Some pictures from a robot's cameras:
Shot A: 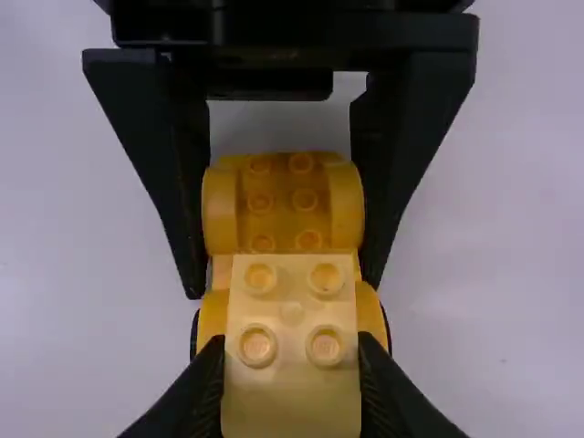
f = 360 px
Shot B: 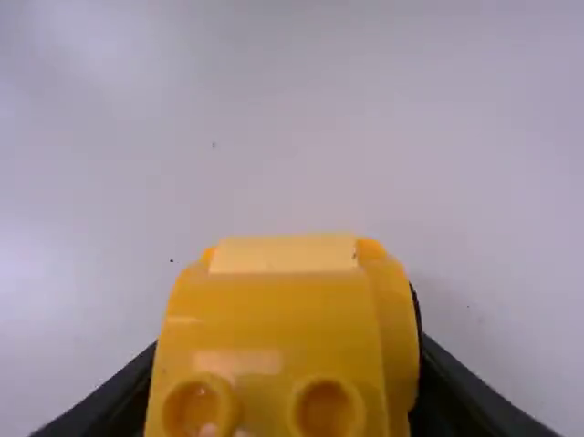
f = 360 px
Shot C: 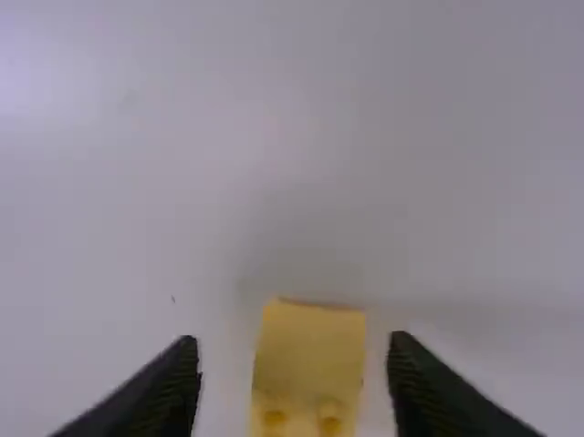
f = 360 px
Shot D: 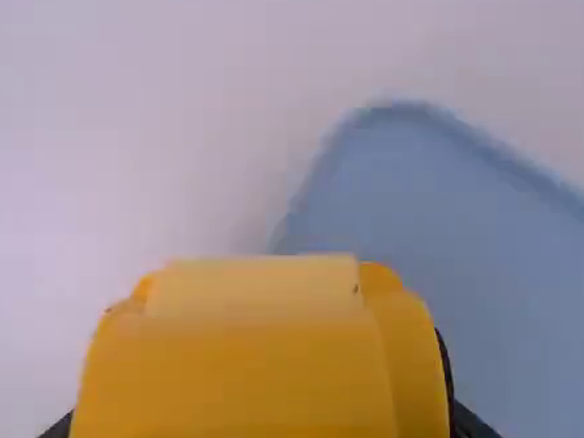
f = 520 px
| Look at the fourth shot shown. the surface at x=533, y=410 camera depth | 8.1in. |
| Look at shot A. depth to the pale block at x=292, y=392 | 3.3in. |
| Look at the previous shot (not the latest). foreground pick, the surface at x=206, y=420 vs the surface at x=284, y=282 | The surface at x=284, y=282. |
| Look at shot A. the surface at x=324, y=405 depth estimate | 3.2in. |
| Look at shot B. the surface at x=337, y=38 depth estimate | 6.4in. |
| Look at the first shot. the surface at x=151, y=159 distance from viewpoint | 4.0in. |
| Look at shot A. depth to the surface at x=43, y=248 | 5.7in. |
